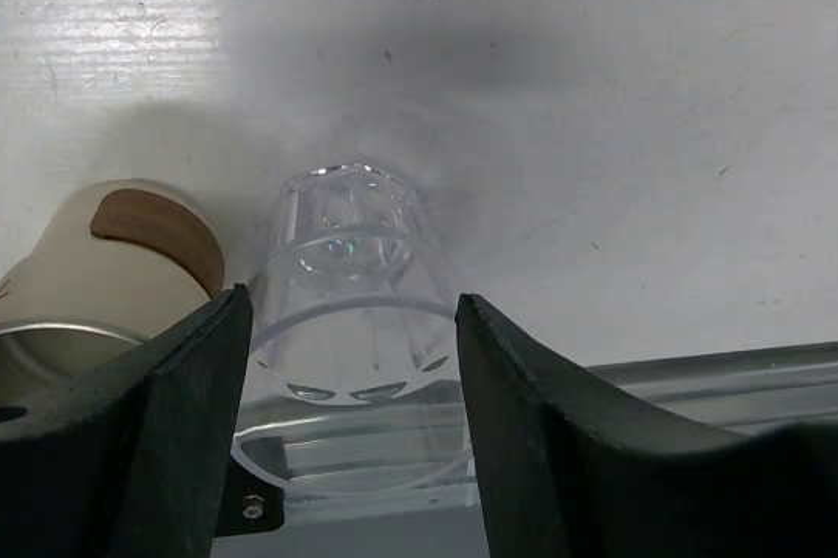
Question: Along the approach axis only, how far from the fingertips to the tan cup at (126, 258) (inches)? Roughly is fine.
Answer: Roughly 1 inch

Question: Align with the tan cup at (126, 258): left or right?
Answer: Left

